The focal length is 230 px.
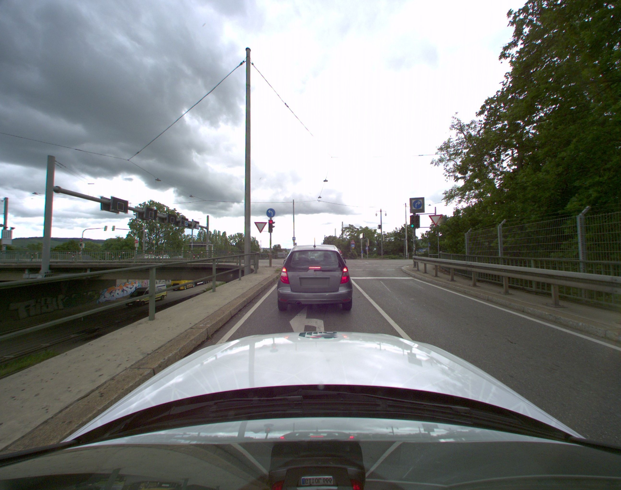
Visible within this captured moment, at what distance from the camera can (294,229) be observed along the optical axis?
1836 inches

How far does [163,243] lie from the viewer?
77.5 metres

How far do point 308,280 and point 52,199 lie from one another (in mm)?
22611

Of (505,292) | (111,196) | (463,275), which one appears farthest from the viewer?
(111,196)

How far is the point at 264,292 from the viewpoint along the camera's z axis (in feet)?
24.6

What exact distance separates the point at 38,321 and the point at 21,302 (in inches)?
120

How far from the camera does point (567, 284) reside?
484cm

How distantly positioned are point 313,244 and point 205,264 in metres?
13.5

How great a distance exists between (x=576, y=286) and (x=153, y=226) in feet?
279

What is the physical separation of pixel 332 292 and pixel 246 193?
8554 mm

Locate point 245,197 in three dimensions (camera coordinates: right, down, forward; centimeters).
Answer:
(-354, -230, 1183)

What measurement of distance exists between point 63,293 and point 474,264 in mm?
45919

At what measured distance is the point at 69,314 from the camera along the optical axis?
30.2 metres

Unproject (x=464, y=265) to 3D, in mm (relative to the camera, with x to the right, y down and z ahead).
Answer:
(5386, 766, 8374)

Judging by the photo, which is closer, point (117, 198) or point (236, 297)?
point (236, 297)

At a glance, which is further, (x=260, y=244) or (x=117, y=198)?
(x=260, y=244)

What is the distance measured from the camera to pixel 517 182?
33.4 feet

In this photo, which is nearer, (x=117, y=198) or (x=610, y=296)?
(x=610, y=296)

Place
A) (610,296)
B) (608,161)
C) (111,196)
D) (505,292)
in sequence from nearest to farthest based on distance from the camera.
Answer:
(610,296), (505,292), (608,161), (111,196)

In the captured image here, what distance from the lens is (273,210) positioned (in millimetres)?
15546

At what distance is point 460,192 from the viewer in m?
19.3

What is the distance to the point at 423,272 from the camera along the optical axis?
11798mm

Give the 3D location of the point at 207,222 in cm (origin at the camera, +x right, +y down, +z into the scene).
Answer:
(-1932, -381, 4168)
